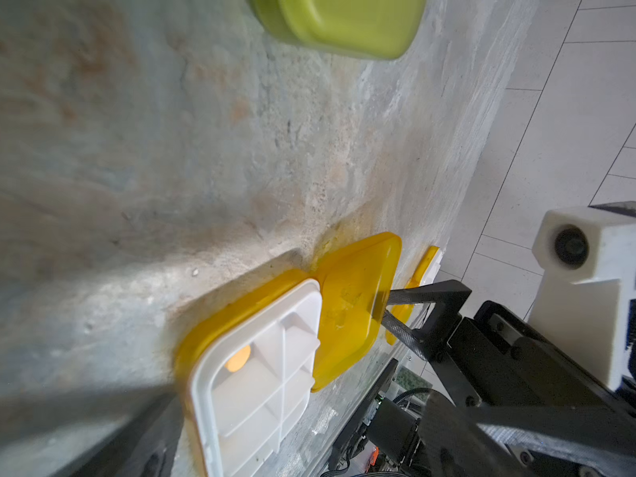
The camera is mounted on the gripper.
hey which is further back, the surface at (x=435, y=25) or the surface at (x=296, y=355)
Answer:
the surface at (x=435, y=25)
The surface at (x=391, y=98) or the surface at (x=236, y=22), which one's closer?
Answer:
the surface at (x=236, y=22)
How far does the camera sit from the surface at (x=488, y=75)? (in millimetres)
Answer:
307 mm
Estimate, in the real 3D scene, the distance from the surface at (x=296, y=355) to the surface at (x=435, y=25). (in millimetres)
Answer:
178 mm
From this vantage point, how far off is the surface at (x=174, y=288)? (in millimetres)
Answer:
73 mm
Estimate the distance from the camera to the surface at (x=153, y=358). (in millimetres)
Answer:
74 mm
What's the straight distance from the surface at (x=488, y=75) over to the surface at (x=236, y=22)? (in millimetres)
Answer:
337 mm
